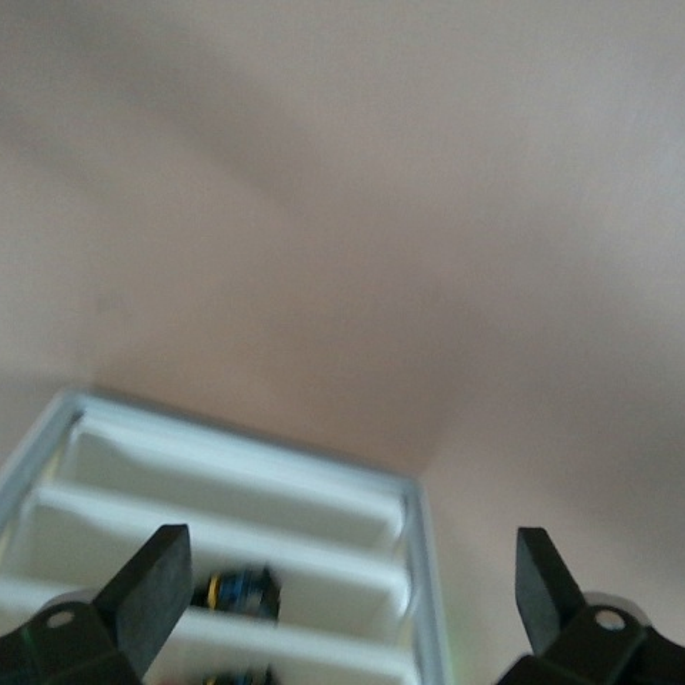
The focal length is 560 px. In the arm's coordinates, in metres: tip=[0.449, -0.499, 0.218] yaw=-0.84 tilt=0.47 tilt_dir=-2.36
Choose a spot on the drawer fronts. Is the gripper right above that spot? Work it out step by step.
Drawer fronts: pixel (213, 493)
Spot straight below the gripper: (360, 262)
Error right in the picture ≈ -0.122 m
Error up in the picture ≈ -0.178 m
Picture right, in the arm's axes = (cos(yaw), sin(yaw)) = (cos(-0.84), sin(-0.84)) = (0.667, -0.745)
Picture up, in the arm's axes = (-sin(yaw), cos(yaw)) = (0.745, 0.667)
Move = error right × picture right + error up × picture up = -0.122 × (0.667, -0.745) + (-0.178) × (0.745, 0.667) = (-0.214, -0.028) m
New position = tip + move = (0.449, -0.499) + (-0.214, -0.028) = (0.235, -0.527) m
Distance to move = √((-0.214)² + (-0.028)²) = 0.216 m
Lined up (within 0.02 m)? 0.216 ≥ 0.02, so no
